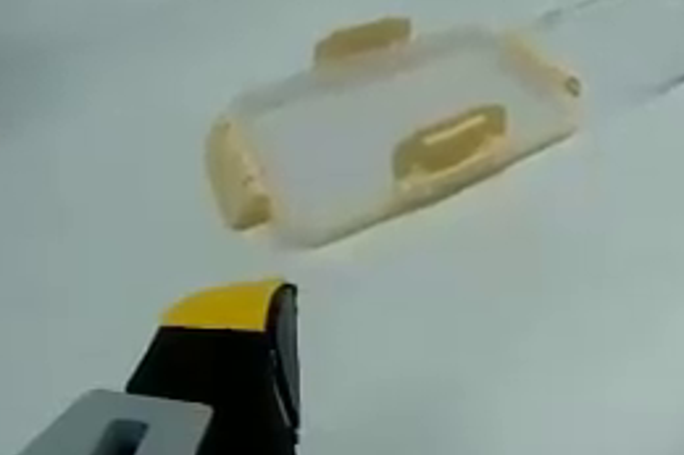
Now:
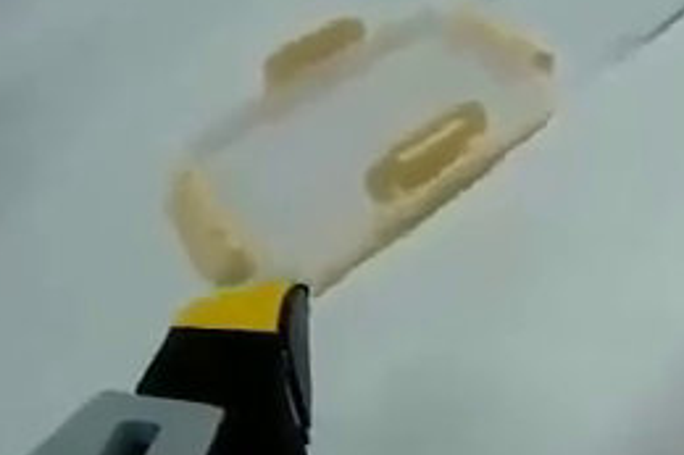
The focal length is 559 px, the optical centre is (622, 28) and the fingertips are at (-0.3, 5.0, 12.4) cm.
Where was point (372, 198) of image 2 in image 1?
[394, 172]
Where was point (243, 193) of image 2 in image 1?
[274, 149]
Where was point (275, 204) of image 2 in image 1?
[304, 164]
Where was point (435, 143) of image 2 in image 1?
[457, 133]
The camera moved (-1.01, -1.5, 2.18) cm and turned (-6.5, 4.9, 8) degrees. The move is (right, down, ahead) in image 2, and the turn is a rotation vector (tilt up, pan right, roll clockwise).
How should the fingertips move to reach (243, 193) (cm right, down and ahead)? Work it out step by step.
In image 1: (274, 149)
Lens distortion: too large to triangulate
Estimated depth ≈ 19.3 cm
Right of the camera ≈ -16.4 cm
Down from the camera ≈ 7.1 cm
Offset = (right, down, depth) - fingertips = (-16.4, 7.1, 19.3) - (-0.3, 5.0, 12.4) = (-16.1, 2.1, 6.9) cm
Is that point where the fingertips would close? no
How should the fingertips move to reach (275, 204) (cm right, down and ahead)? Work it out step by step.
In image 1: (304, 164)
Lens distortion: too large to triangulate
Estimated depth ≈ 19.2 cm
Right of the camera ≈ -14.5 cm
Down from the camera ≈ 7.3 cm
Offset = (right, down, depth) - fingertips = (-14.5, 7.3, 19.2) - (-0.3, 5.0, 12.4) = (-14.2, 2.3, 6.8) cm
Is that point where the fingertips would close? no
